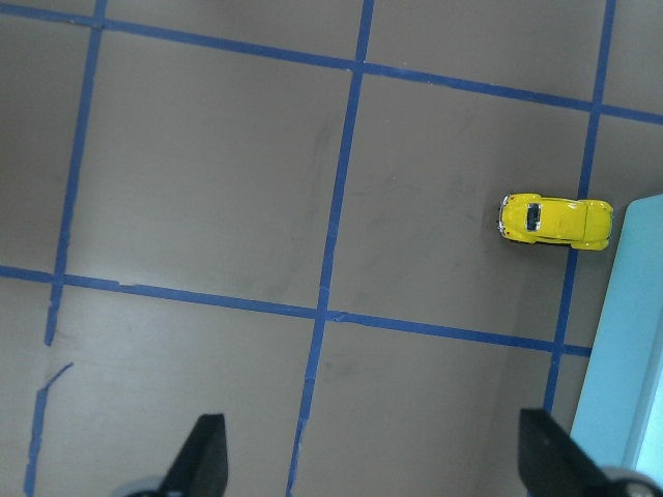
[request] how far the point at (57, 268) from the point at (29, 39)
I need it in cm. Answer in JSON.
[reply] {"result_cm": 19.6}
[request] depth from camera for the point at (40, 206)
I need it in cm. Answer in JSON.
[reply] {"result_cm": 41.1}
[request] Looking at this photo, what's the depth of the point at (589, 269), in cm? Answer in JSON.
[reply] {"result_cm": 44.6}
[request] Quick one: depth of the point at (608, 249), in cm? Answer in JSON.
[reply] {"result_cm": 44.6}
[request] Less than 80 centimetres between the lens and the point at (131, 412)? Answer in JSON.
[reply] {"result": true}
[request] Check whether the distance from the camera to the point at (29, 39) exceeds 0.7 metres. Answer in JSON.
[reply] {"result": false}
